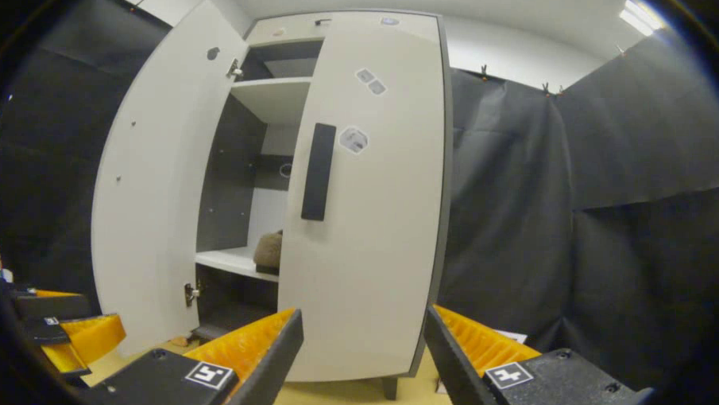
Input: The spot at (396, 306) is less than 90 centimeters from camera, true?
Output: Yes
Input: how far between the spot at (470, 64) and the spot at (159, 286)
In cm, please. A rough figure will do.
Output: Measured point to point, the spot at (470, 64) and the spot at (159, 286) are 153 centimeters apart.
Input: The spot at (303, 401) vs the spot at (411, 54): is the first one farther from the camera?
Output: No
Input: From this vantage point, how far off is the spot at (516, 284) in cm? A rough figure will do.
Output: From where the picture was taken, the spot at (516, 284) is about 87 centimeters away.
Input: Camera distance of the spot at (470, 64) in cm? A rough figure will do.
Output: The spot at (470, 64) lies at roughly 104 centimeters from the camera.
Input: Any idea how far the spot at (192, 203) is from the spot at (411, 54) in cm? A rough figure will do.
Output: The 3D distance between the spot at (192, 203) and the spot at (411, 54) comes to 59 centimeters.
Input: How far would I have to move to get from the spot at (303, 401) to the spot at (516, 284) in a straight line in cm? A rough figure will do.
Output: As the crow flies, the spot at (303, 401) to the spot at (516, 284) is 94 centimeters.
